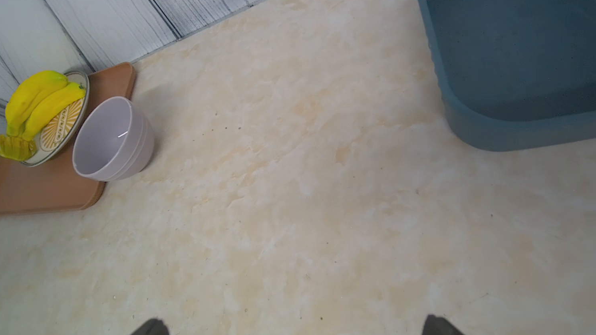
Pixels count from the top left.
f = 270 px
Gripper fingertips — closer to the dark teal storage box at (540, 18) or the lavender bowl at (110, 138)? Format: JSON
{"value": "dark teal storage box"}
